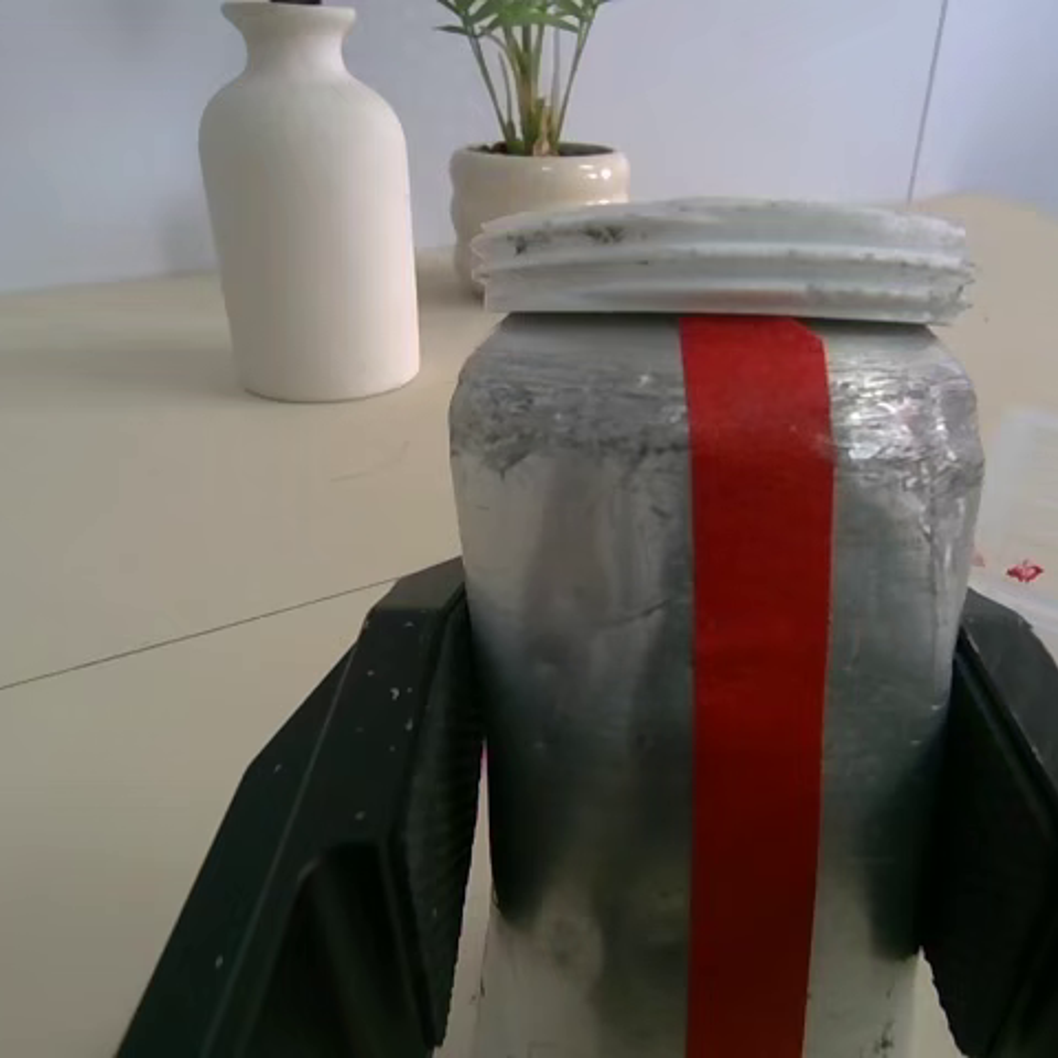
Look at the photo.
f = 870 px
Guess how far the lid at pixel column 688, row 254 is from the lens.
6.3 cm

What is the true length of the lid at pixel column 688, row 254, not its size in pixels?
3.9 cm

